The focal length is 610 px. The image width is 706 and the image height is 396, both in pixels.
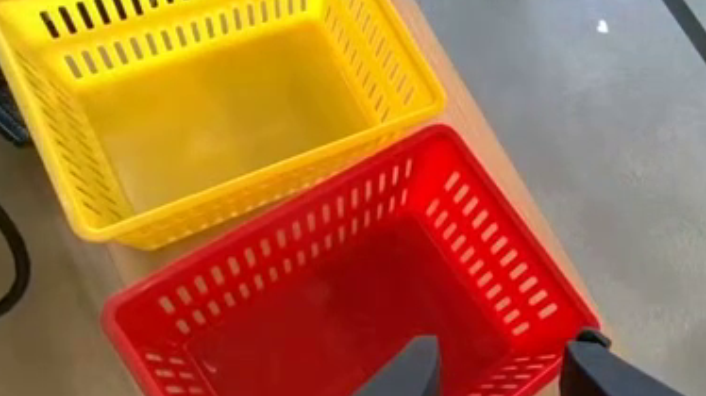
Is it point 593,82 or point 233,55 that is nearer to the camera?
point 233,55

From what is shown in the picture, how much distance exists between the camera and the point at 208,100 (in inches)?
12.68

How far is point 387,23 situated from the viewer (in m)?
0.288

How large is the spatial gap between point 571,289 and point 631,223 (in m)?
1.310

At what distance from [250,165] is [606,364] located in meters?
0.244

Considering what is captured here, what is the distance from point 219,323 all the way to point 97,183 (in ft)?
0.254

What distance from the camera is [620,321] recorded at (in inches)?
51.34

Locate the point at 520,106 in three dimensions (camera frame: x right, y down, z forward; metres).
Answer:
(0.423, -0.230, 1.518)

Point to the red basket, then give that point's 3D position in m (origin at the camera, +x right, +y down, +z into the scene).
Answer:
(352, 300), at (0.000, 0.049, 0.290)

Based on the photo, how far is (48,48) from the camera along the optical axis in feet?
0.964

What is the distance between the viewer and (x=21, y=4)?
0.276m

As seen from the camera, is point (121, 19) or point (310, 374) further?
point (121, 19)

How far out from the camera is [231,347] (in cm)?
27.5

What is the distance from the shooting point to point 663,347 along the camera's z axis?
1.285 metres

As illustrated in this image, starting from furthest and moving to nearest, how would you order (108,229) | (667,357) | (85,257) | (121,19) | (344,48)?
(667,357)
(85,257)
(344,48)
(121,19)
(108,229)

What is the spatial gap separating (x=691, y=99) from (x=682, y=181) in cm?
27.2

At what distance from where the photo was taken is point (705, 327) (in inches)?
51.82

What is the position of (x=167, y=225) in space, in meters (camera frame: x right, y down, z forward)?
(-0.073, 0.012, 0.259)
